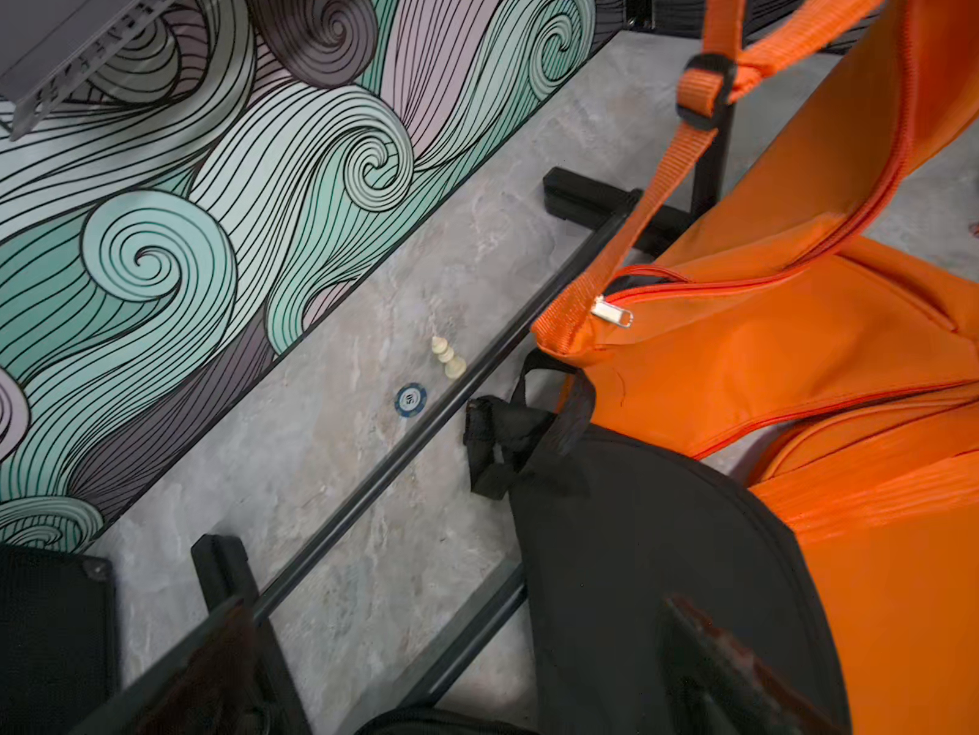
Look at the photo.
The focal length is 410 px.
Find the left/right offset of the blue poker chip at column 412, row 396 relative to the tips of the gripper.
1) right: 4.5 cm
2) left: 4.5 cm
2)
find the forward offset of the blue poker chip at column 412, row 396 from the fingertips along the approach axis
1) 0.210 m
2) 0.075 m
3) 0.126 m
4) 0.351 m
4)
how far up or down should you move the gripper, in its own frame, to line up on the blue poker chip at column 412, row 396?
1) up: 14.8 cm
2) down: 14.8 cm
2)
